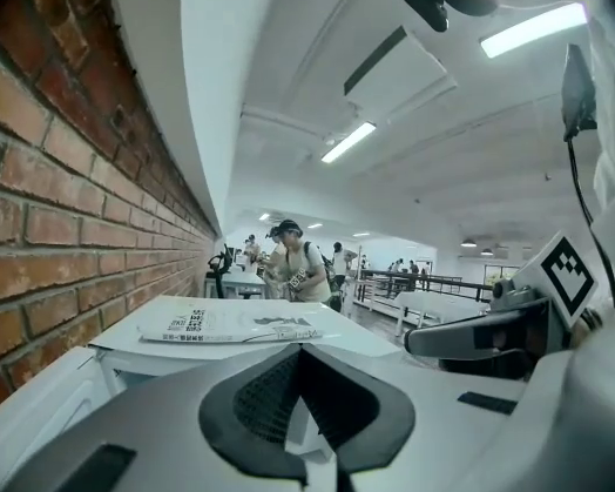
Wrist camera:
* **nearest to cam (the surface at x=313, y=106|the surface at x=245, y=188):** The surface at x=313, y=106
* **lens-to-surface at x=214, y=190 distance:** 1.00 metres
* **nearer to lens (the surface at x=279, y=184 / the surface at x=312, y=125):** The surface at x=312, y=125
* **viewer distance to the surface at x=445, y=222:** 4.29 metres
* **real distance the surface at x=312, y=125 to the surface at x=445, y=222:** 4.42 metres
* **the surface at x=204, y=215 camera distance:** 1.51 metres
